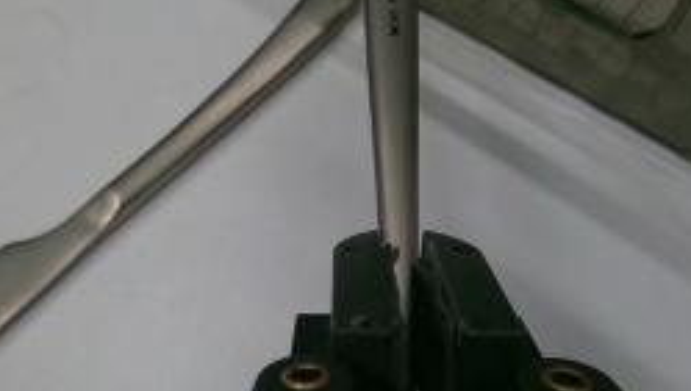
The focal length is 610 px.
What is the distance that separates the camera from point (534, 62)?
0.181m

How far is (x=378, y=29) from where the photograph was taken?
109 millimetres

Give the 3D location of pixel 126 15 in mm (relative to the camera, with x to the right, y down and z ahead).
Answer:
(-76, -63, 213)

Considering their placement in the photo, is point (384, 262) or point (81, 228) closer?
point (384, 262)

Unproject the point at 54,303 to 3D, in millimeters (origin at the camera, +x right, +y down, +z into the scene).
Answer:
(-81, 30, 166)

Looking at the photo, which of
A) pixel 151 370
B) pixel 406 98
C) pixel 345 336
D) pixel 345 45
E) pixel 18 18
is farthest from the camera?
pixel 18 18

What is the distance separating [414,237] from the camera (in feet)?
0.318

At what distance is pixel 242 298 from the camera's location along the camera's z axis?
161 millimetres

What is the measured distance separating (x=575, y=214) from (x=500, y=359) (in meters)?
0.103

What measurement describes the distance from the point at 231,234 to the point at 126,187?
36 millimetres

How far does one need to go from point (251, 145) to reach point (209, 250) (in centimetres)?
3.5

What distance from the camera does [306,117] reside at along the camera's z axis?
18.6 cm

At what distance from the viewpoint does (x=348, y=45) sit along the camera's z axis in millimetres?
198

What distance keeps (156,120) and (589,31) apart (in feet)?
0.420

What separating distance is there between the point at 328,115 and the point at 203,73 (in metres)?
0.045

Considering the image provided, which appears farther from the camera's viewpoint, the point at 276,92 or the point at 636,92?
the point at 276,92

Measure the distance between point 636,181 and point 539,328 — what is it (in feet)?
0.168

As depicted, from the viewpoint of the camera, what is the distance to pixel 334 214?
6.71 inches

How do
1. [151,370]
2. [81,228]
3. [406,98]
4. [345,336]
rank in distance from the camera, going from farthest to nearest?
[81,228], [151,370], [406,98], [345,336]

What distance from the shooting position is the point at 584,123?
0.176m

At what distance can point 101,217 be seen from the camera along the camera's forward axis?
17.6 cm

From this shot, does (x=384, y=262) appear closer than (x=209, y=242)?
Yes

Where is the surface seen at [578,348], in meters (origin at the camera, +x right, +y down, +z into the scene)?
(0.058, 0.038, 0.147)
